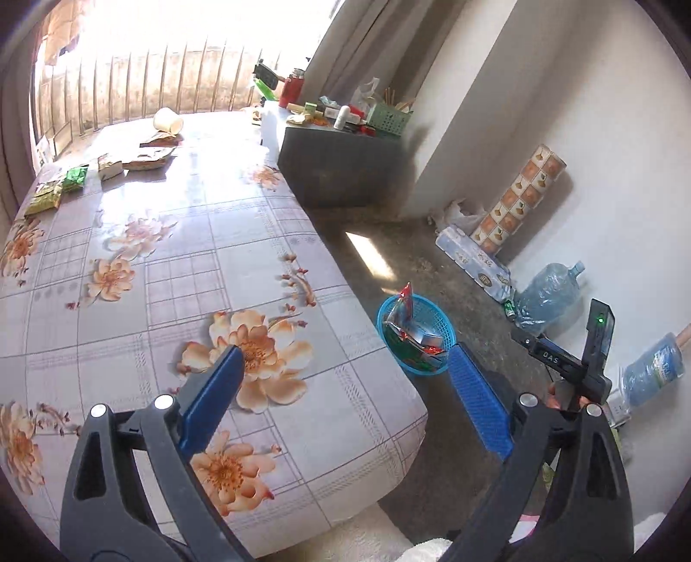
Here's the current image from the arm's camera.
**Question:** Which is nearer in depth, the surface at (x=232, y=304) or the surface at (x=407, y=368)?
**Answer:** surface at (x=232, y=304)

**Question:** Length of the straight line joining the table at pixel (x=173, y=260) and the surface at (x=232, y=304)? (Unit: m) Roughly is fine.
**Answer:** 0.11

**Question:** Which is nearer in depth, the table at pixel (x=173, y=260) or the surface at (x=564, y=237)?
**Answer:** table at pixel (x=173, y=260)

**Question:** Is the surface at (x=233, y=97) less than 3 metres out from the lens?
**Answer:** yes

